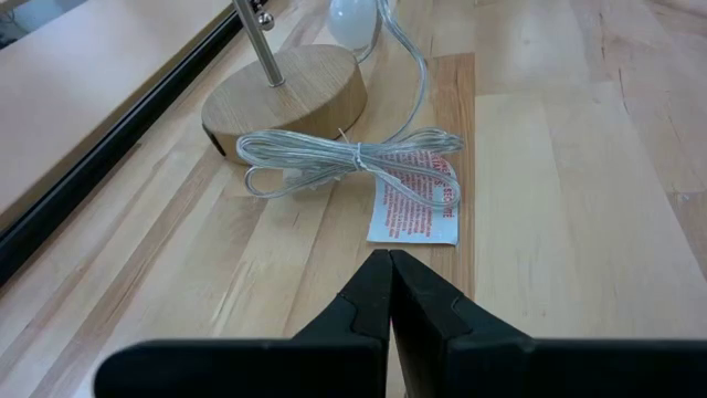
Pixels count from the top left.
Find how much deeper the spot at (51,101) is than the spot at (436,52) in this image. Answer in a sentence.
The additional distance from the camera to the spot at (51,101), beyond the spot at (436,52), is 17.6 centimetres.
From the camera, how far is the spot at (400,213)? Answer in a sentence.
The distance between the lens and the spot at (400,213) is 21.1 centimetres.
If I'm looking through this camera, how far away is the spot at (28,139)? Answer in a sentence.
From the viewpoint of this photo, the spot at (28,139) is 42.8 centimetres away.
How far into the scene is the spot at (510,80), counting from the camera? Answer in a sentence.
The distance from the camera to the spot at (510,80) is 27.4 centimetres.
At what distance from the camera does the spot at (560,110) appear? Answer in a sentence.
Relative to the camera, the spot at (560,110) sits at a depth of 23.8 centimetres.
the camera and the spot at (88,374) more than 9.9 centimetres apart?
Yep.
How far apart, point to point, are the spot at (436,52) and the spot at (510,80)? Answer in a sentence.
Between the spot at (436,52) and the spot at (510,80), the distance is 8.5 centimetres.
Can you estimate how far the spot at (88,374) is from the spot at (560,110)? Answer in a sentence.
The 3D distance between the spot at (560,110) and the spot at (88,374) comes to 32.5 centimetres.
